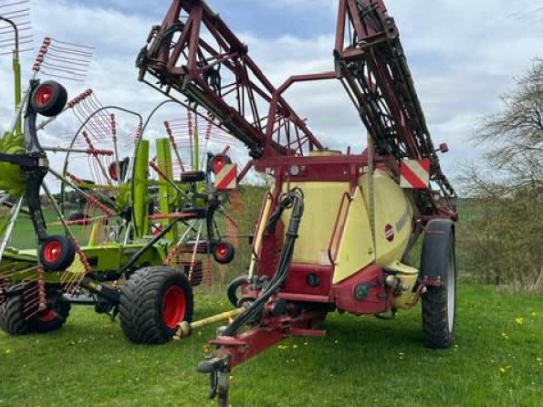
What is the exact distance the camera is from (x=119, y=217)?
318 inches

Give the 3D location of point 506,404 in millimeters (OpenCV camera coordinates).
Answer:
(1689, 1443, 4191)

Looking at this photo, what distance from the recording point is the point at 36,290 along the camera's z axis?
6.59 m

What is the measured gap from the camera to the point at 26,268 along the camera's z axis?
5794 millimetres

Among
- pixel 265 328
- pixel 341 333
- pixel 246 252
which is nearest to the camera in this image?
pixel 265 328

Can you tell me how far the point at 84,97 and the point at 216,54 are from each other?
5.45 ft

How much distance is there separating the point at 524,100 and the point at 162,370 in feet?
34.8

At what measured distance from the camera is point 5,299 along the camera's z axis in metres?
6.09

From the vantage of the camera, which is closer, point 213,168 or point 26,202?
point 26,202

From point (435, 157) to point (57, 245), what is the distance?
4009 mm

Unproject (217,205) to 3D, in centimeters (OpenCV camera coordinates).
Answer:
(-70, 3, 762)

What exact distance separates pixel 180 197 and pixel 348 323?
2.98m

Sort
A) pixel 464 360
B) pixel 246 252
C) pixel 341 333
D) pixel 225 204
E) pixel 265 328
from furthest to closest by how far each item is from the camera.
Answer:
pixel 246 252 > pixel 225 204 > pixel 341 333 > pixel 464 360 > pixel 265 328

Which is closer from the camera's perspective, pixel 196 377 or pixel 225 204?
pixel 196 377

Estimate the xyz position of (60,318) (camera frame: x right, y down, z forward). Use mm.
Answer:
(-2644, 1437, 7386)

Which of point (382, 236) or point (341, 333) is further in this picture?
point (341, 333)

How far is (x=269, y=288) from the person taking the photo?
4402mm

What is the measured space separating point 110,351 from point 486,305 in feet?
19.3

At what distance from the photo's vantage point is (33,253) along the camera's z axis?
21.3ft

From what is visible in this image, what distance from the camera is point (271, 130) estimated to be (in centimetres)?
620

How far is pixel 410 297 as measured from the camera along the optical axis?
525 cm

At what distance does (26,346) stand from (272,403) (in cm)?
344

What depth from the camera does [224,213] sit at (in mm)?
7941
